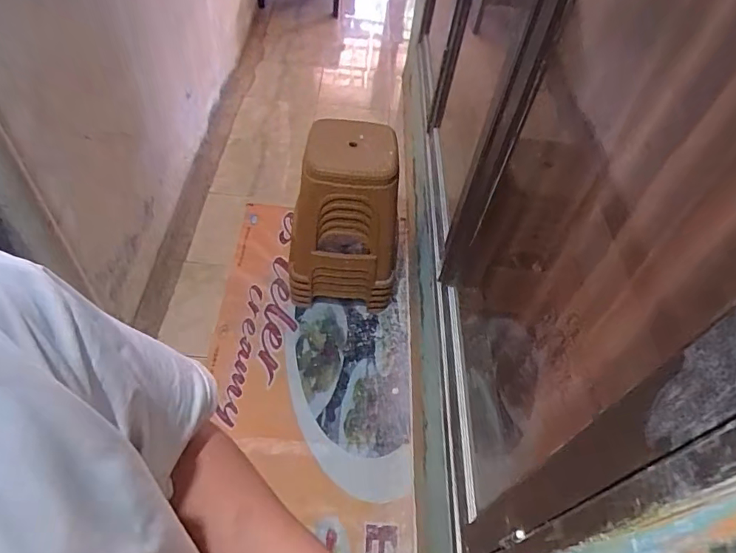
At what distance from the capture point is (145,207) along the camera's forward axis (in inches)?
59.42

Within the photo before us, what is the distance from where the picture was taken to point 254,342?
159.7 cm

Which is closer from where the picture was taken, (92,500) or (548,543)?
(92,500)

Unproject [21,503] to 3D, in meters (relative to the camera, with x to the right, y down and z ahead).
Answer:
(-0.153, 0.100, 0.212)

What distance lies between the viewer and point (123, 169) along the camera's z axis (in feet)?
4.435

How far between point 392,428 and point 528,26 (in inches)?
44.47

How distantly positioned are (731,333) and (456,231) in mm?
910

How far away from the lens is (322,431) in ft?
4.745

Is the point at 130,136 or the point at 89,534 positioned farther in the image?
the point at 130,136

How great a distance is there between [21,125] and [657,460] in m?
1.195

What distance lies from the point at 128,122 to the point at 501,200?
1040mm

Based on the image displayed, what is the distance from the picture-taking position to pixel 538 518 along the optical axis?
0.647 m

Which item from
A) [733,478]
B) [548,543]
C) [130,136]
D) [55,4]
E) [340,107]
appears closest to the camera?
[733,478]

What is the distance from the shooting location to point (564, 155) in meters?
1.316

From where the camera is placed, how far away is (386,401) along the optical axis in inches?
60.83

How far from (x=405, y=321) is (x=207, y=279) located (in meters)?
0.726

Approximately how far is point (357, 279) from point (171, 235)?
0.755 metres

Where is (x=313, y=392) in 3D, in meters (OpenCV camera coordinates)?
(-0.172, 0.366, 1.517)

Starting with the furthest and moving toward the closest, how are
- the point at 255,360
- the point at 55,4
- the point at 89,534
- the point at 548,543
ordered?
the point at 255,360
the point at 55,4
the point at 548,543
the point at 89,534

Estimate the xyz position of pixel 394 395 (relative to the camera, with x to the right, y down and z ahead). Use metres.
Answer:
(0.088, 0.387, 1.564)

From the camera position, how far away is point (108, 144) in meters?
1.312

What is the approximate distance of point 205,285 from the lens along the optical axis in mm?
1707
